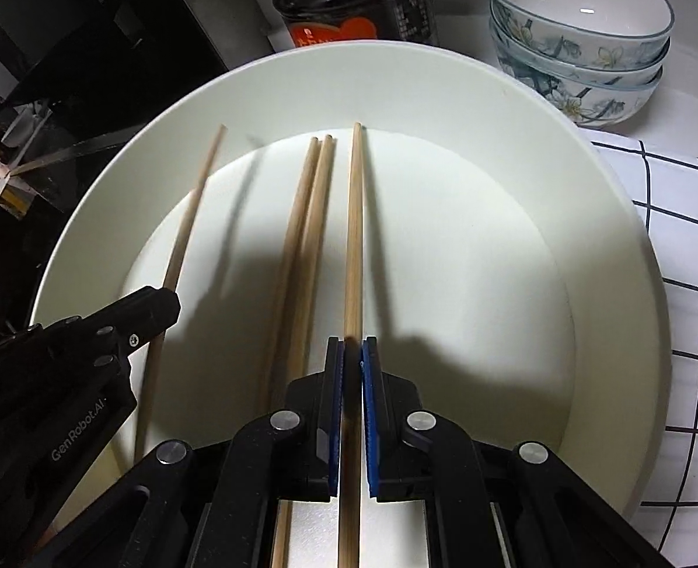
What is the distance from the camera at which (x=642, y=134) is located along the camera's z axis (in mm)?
167

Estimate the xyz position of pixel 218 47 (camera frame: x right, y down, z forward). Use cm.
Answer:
(-10.6, -19.0, 23.1)

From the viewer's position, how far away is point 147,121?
0.328 metres

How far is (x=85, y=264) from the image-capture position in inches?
7.24

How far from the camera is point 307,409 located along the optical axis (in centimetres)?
8.5

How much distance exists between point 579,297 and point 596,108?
0.374 ft

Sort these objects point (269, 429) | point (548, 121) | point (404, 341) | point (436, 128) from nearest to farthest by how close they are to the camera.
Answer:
1. point (269, 429)
2. point (548, 121)
3. point (404, 341)
4. point (436, 128)

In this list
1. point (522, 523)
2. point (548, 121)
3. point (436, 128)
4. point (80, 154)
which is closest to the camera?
point (522, 523)

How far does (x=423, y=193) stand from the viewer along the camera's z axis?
0.173m

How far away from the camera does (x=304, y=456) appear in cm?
7.0

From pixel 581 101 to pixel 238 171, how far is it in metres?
0.213

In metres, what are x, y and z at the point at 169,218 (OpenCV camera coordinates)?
(-0.123, -0.044, 0.221)

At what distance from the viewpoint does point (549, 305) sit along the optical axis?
0.444 feet

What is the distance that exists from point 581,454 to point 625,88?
17.7 cm

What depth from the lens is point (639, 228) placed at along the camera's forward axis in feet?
0.263

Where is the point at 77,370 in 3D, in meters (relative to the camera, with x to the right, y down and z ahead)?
(-0.088, 0.029, 0.090)

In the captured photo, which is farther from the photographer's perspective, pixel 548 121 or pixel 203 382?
pixel 203 382

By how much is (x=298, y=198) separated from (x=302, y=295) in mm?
56

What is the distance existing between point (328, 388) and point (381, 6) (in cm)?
19.0

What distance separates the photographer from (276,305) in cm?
16.8

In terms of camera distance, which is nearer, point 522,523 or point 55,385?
point 522,523

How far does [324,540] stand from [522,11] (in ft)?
0.849

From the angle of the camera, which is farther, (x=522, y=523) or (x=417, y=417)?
(x=417, y=417)
